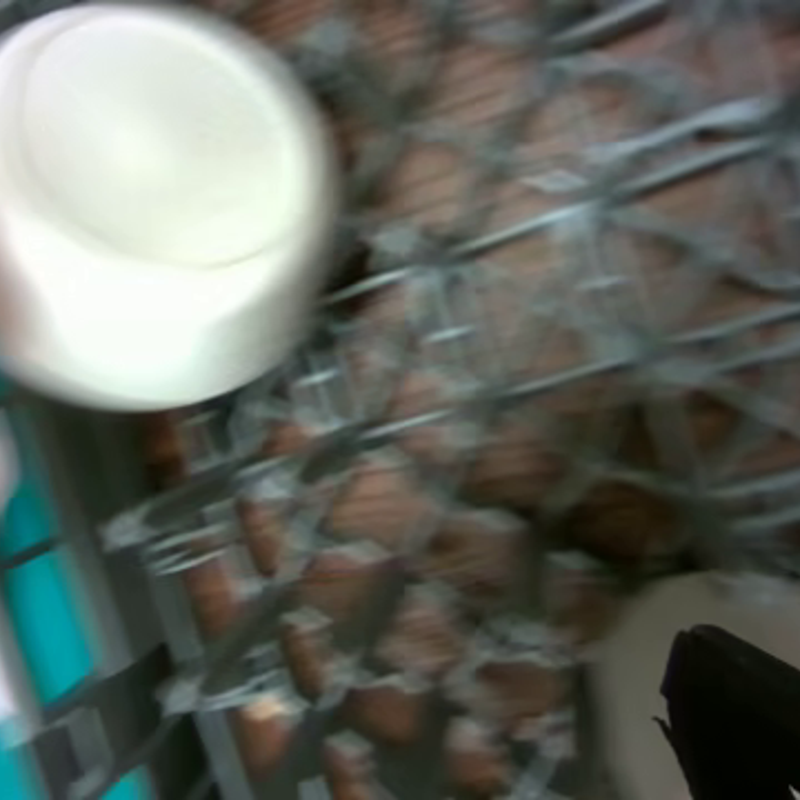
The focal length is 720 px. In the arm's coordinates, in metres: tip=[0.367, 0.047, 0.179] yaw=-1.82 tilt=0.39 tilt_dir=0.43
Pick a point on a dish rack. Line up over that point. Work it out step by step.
Dish rack: pixel (667, 363)
Going straight down, the gripper lands at: (451, 433)
Gap right in the picture ≈ 0.070 m
Gap up in the picture ≈ 0.027 m
Picture right, in the arm's axes = (cos(yaw), sin(yaw)) = (cos(-1.82), sin(-1.82)) = (-0.247, -0.969)
Picture up, in the arm's axes = (-sin(yaw), cos(yaw)) = (0.969, -0.247)
Move = gap right · picture right + gap up · picture up = 0.070 · (-0.247, -0.969) + 0.027 · (0.969, -0.247) = (0.009, -0.074) m
Target = tip + move = (0.367, 0.047) + (0.009, -0.074) = (0.376, -0.027) m
Distance to move = √(0.009² + (-0.074)²) = 0.075 m
Lined up before moving (within 0.02 m)? 0.075 ≥ 0.02, so no
